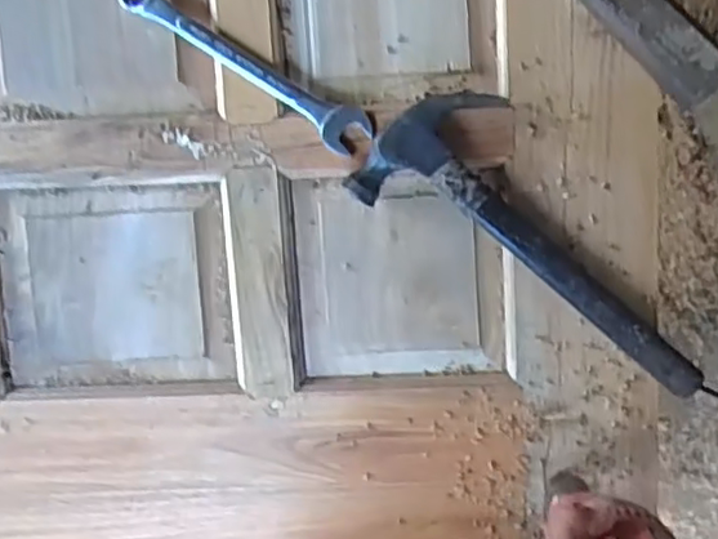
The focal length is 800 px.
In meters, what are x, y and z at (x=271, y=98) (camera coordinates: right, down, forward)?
(-0.063, -0.122, 0.579)

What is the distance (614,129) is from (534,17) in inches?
3.80

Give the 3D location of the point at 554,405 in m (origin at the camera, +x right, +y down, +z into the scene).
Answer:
(0.146, 0.101, 0.595)

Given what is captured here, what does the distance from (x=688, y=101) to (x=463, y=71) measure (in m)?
0.155

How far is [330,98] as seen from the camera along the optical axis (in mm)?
586

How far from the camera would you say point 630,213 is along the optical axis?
0.573m

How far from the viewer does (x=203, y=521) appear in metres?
0.635

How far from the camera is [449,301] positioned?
594mm

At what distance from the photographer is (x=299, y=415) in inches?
24.10

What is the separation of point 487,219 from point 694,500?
765 millimetres

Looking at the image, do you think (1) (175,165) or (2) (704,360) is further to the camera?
(2) (704,360)

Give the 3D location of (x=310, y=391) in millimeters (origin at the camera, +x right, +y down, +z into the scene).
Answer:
(-37, 93, 614)

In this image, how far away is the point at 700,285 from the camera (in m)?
1.104

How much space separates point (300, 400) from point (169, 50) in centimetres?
27.4

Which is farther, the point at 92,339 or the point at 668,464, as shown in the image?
the point at 668,464

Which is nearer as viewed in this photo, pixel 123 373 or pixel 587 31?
pixel 587 31

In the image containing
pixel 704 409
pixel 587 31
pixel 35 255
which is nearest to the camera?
pixel 587 31

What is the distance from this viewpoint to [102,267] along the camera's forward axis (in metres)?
0.616

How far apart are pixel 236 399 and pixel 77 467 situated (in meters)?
0.141

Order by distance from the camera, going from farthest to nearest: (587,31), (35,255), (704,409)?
(704,409) > (35,255) > (587,31)

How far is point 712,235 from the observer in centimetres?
108.4

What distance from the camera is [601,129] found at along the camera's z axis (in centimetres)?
56.6

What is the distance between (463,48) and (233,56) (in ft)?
0.536
